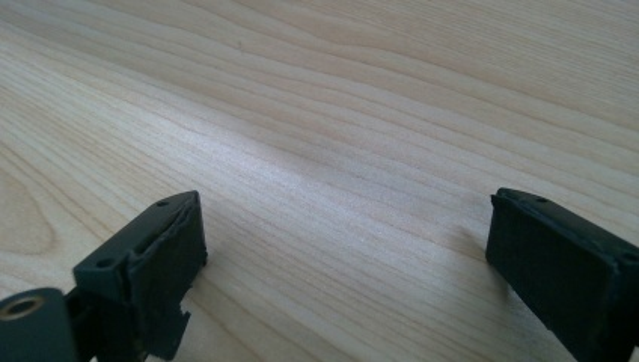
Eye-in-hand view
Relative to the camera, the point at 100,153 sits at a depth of 119mm.
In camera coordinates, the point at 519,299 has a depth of 97mm.
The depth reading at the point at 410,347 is 91mm.
